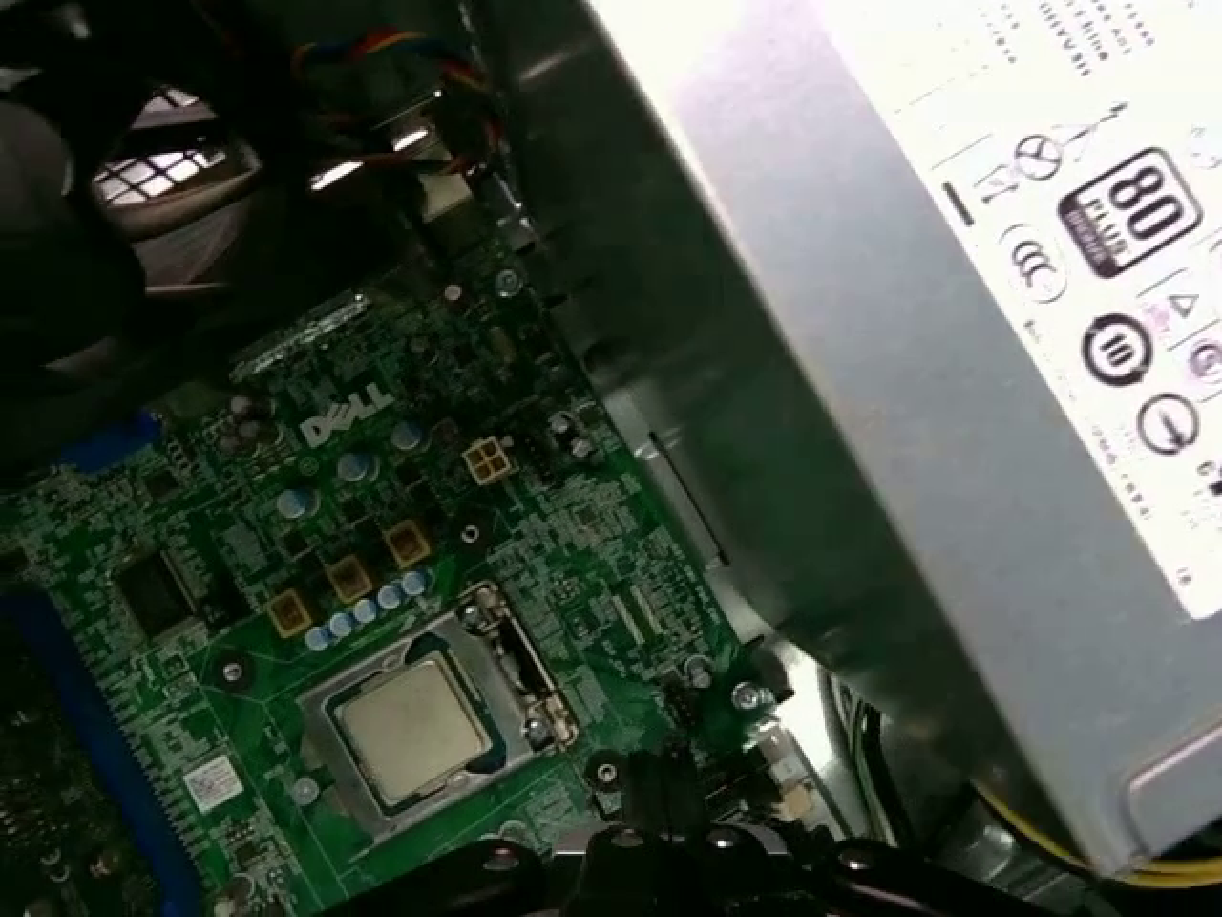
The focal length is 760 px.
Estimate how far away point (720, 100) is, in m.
0.071
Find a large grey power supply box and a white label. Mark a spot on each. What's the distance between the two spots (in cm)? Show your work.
Large grey power supply box: pixel (884, 247), depth ≈ 7.0 cm
White label: pixel (214, 784), depth ≈ 20.5 cm
Offset across the image ≈ 17.2 cm
Depth offset = 20.5 - 7.0 = 13.5 cm
Straight-line distance = sqrt(offset across the image^2 + depth offset^2) = sqrt(17.2^2 + 13.5^2) = 21.9 cm
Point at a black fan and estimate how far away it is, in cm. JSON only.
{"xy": [125, 297], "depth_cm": 12.3}
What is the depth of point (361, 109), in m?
0.167
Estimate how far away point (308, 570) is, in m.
0.208
